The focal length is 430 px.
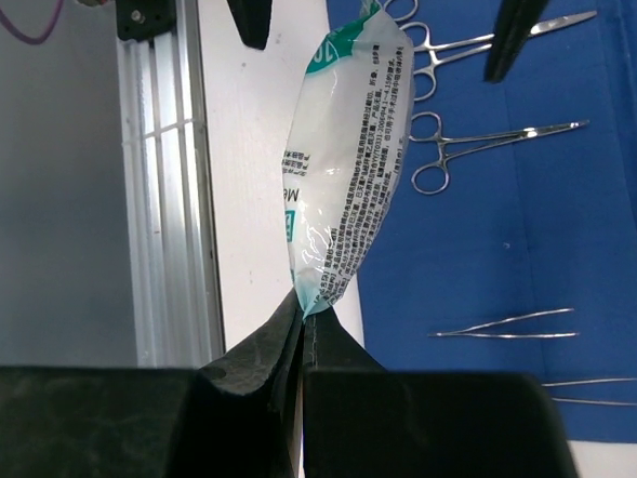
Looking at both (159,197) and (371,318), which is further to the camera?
(159,197)

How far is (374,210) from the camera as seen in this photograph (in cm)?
11.5

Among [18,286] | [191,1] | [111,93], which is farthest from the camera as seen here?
[18,286]

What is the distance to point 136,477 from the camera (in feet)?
0.095

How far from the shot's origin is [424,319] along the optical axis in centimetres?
32.9

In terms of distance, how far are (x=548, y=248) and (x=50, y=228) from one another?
50.9 cm

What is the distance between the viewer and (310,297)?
0.112 metres

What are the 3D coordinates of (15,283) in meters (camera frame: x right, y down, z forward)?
(-0.361, 0.054, 0.506)

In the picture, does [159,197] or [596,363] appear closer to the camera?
[596,363]

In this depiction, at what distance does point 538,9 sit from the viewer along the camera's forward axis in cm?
9.2

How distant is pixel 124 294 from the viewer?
443 mm

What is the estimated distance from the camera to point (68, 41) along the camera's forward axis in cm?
48.5

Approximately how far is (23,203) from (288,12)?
382 millimetres

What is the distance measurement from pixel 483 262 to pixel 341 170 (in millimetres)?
234

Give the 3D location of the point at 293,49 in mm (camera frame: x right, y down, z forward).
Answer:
(-22, -170, 381)

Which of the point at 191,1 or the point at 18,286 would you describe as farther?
the point at 18,286

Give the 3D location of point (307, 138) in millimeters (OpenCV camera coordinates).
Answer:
(-3, -28, 118)

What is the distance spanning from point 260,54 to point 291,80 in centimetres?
4.4

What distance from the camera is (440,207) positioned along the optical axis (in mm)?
328

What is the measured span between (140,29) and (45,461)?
0.493 m

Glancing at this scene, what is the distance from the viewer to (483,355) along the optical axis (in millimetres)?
312

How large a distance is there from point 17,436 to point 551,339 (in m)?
0.330

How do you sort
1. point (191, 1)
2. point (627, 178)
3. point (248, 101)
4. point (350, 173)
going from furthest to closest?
point (191, 1) → point (248, 101) → point (627, 178) → point (350, 173)
